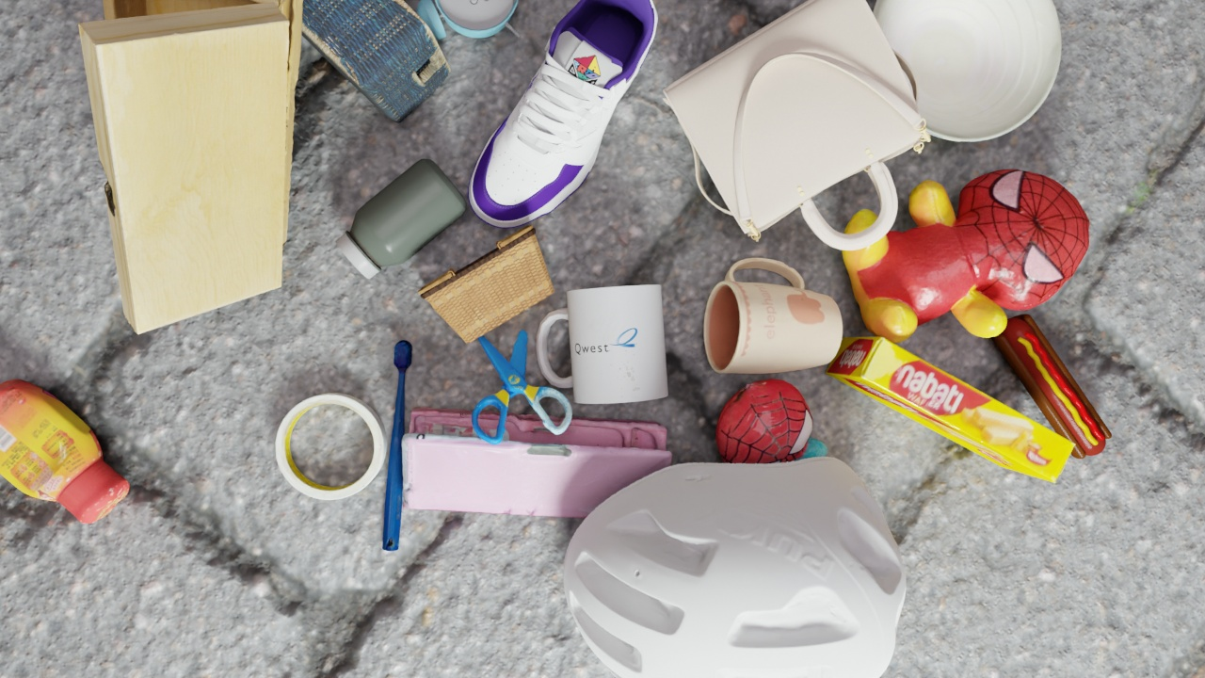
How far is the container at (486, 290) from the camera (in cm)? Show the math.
Opposite edges: (420, 296), (535, 228)
Physical size parallel to the image plane ≈ 11.7 cm
Apparent size = sqrt((535 - 420)^2 + (296 - 228)^2) = 134 px
Focal length ≈ 860 px
Distance = focal length * physical size / apparent size = 860 * 11.7 / 134 = 75.1 cm
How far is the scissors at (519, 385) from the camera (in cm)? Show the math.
Opposite edges: (487, 339), (488, 442)
Physical size parallel to the image plane ≈ 9.0 cm
Apparent size = sqrt((488 - 487)^2 + (442 - 339)^2) = 103 px
Distance = focal length * physical size / apparent size = 860 * 9.0 / 103 = 75.1 cm
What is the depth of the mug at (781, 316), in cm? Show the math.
Opposite edges: (703, 317), (842, 318)
Physical size parallel to the image plane ≈ 12.4 cm
Apparent size = sqrt((842 - 703)^2 + (318 - 317)^2) = 139 px
Distance = focal length * physical size / apparent size = 860 * 12.4 / 139 = 76.7 cm
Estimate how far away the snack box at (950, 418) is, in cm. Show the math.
Opposite edges: (840, 348), (1063, 466)
Physical size parallel to the image plane ≈ 22.8 cm
Apparent size = sqrt((1063 - 840)^2 + (466 - 348)^2) = 252 px
Distance = focal length * physical size / apparent size = 860 * 22.8 / 252 = 77.8 cm
